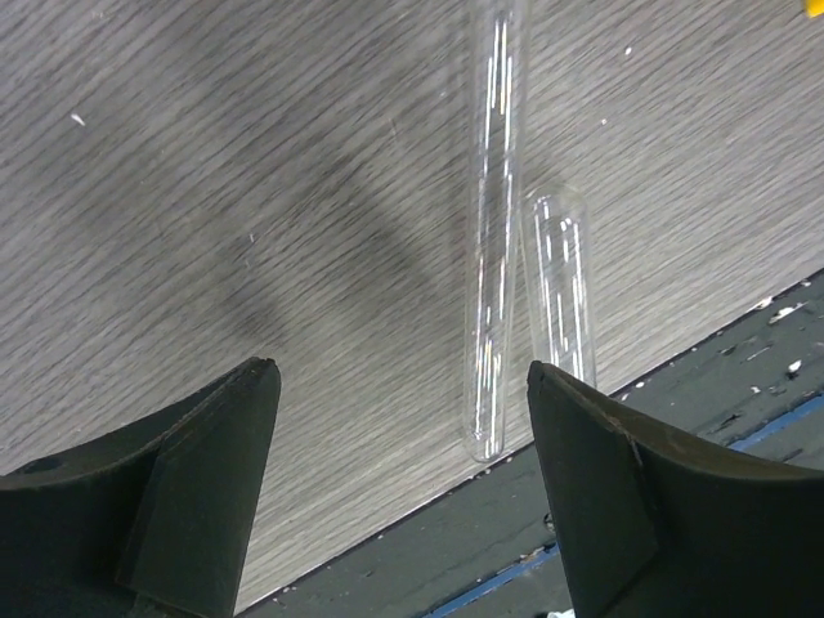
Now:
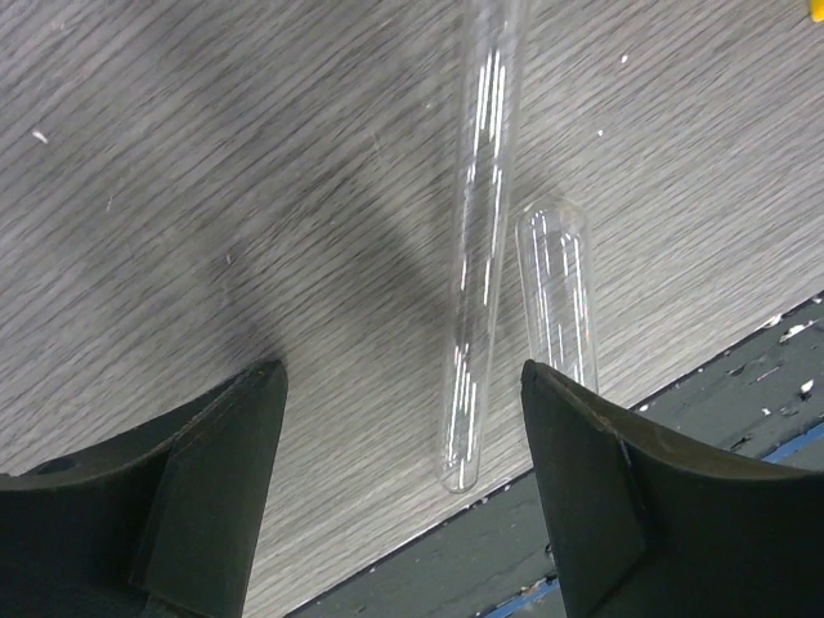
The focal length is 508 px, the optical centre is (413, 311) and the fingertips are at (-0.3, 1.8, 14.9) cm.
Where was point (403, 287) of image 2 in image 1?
[415, 267]
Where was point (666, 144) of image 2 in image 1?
[666, 133]
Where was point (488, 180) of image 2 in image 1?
[501, 164]
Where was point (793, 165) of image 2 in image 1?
[786, 154]
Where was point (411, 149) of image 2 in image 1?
[425, 135]
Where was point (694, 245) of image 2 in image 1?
[691, 229]
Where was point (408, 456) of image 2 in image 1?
[417, 428]
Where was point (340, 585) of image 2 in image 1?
[350, 550]
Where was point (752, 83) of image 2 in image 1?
[749, 75]
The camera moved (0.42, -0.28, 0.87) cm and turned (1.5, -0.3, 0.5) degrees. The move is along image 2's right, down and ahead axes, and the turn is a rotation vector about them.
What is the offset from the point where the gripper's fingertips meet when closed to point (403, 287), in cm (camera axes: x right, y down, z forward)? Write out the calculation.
Match in image 1: (415, 267)
Lens distortion: small
With the camera's turn undone = (415, 267) rotated by (-1.5, 0.3, -0.5) degrees = (417, 280)
Disparity in x = 417 - 403 = 14 px
Pixels from centre = 417 - 413 = 4 px
Depth = (focal length * move right - pixels from centre * move ahead) / disparity = (508 * 0.42 - 4 * 0.87) / 14 = (213.36 - 3.48) / 14 = 209.88 / 14 = 15.0 cm
Right of the camera = (x - centre x) * depth / focal length = (403 - 413) * 15.0 / 508 = -0.3 cm
Down from the camera = (y - centre y) * depth / focal length = (287 - 311) * 15.0 / 508 = -0.7 cm
Offset = (right, down, depth) - fingertips = (-0.3, -0.7, 15.0) - (-0.3, 1.8, 14.9) = (0.0, -2.5, 0.1) cm
Would closing now pinch that exact spot? no
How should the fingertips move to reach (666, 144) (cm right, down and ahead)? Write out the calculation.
Match in image 1: (666, 133)
Lens distortion: small
With the camera's turn undone = (666, 133) rotated by (-1.5, 0.3, -0.5) degrees = (666, 145)
Disparity in y = 145 - 144 = 1 px, too small to triangulate
Estimated depth: about 14.1 cm
Right of the camera = (x - centre x) * depth / focal length = (666 - 413) * 14.1 / 508 = 7.0 cm
Down from the camera = (y - centre y) * depth / focal length = (144 - 311) * 14.1 / 508 = -4.6 cm
Offset = (right, down, depth) - fingertips = (7.0, -4.6, 14.1) - (-0.3, 1.8, 14.9) = (7.3, -6.4, -0.8) cm
Would closing now pinch that exact spot? no
